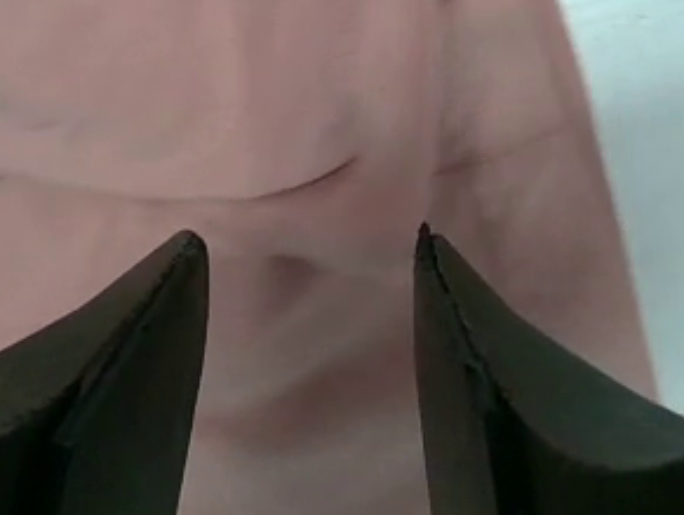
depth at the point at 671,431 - 7.5 centimeters
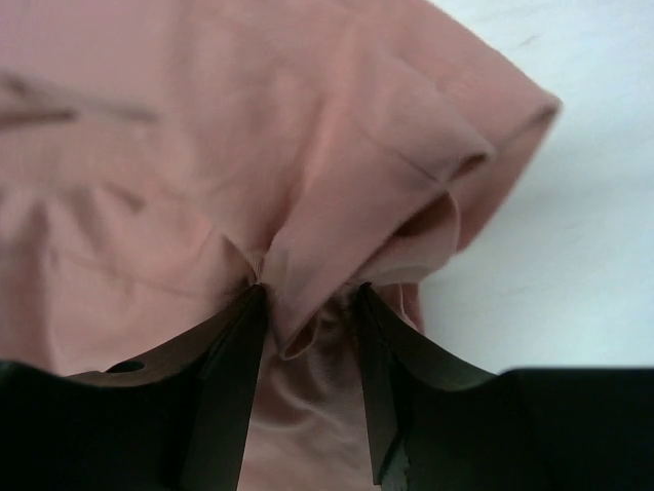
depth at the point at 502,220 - 14.2 centimeters
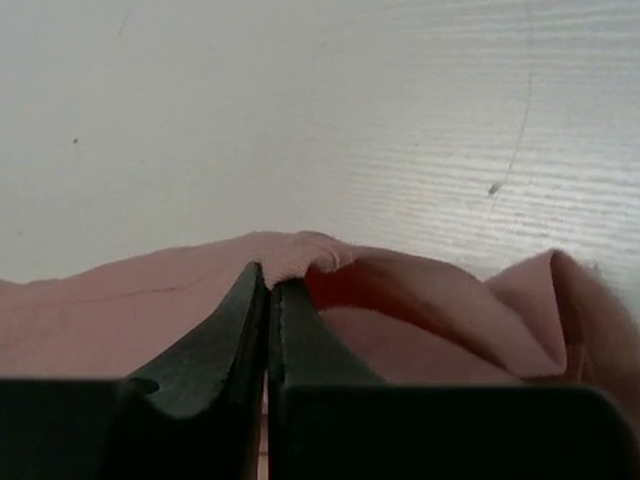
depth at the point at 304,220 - 29.5 centimeters
